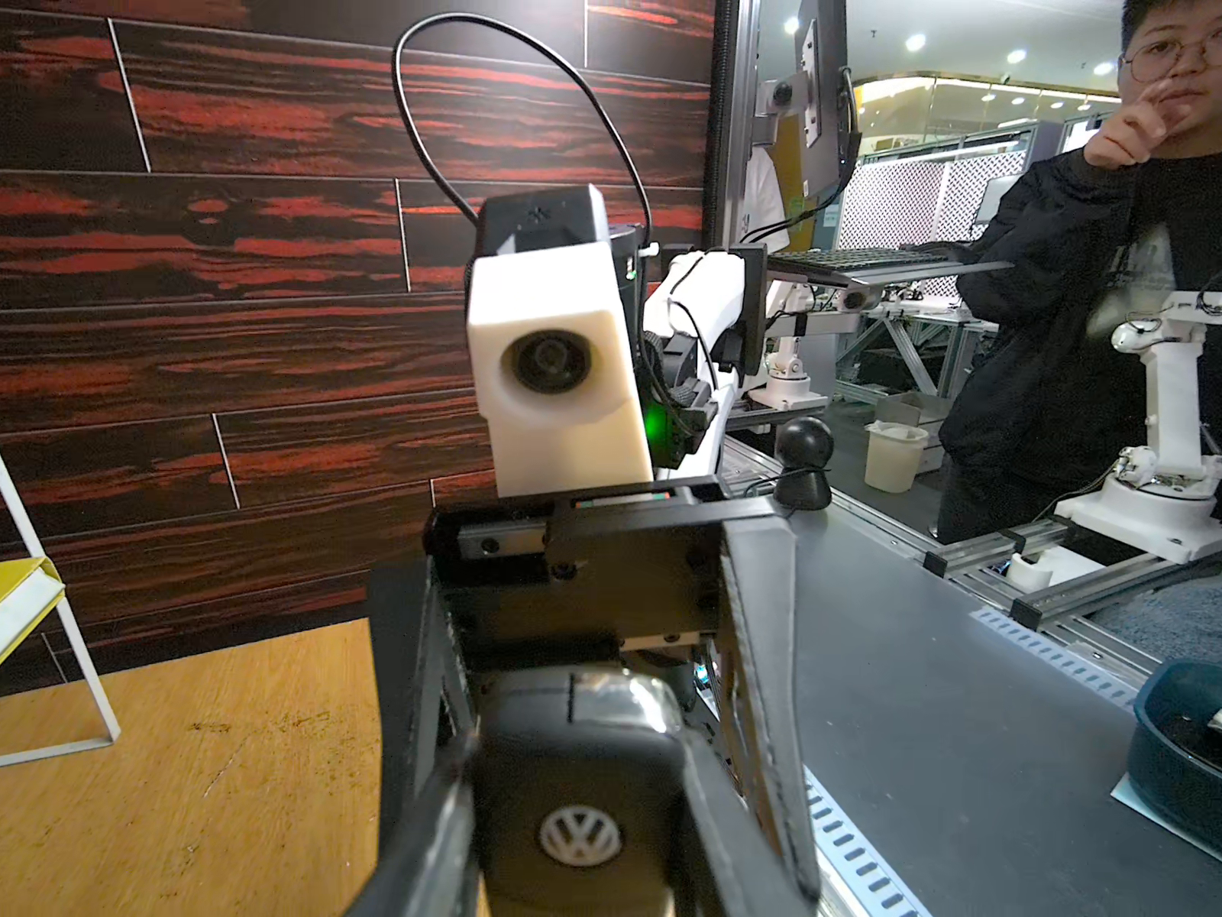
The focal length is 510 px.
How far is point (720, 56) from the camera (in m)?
0.640
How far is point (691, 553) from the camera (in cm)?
15.4
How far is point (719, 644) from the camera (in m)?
0.141
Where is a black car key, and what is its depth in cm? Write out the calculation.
Pixel: (580, 834)
Opposite edges: (475, 792), (681, 792)
Apparent size = 681 - 475 = 206 px
Physical size ≈ 2.8 cm
Distance = focal length × physical size / apparent size = 510 × 2.8 / 206 = 6.9 cm
